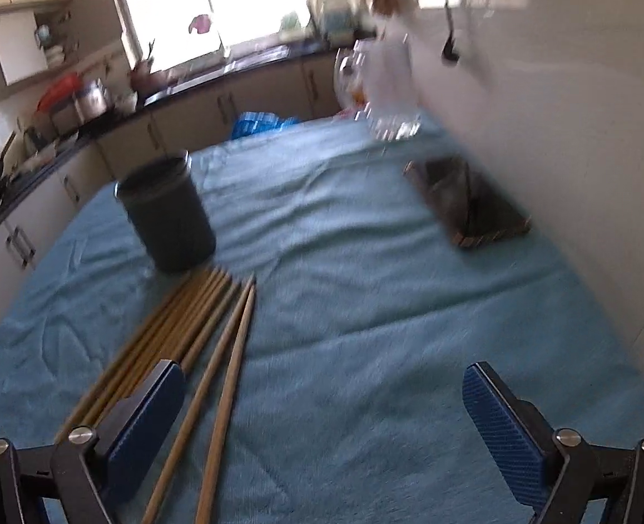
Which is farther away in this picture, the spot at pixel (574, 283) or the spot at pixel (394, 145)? spot at pixel (394, 145)
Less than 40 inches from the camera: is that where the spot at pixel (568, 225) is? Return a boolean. True
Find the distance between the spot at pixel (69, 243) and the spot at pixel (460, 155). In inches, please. 24
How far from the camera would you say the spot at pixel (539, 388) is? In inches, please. 6
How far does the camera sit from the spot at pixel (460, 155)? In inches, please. 15
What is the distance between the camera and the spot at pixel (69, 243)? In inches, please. 18
